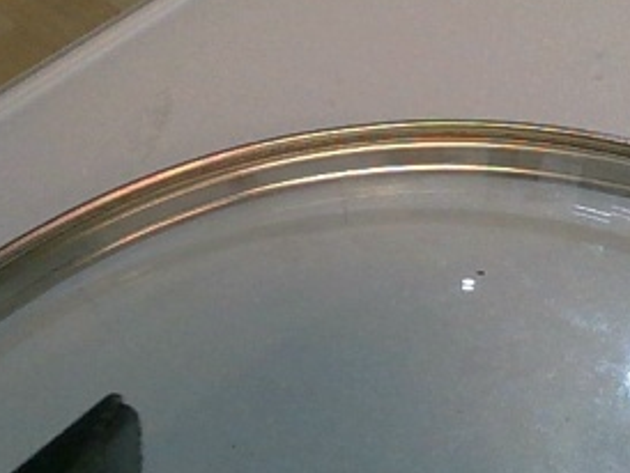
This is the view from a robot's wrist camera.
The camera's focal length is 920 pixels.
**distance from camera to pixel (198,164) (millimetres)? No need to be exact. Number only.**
188

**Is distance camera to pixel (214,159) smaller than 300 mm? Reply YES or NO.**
YES

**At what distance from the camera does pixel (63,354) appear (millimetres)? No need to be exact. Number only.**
171

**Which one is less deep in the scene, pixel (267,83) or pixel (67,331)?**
pixel (67,331)

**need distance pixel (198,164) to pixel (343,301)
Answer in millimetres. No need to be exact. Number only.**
42

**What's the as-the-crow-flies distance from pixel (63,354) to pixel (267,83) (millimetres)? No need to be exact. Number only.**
82

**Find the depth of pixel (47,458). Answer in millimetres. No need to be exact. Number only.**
89

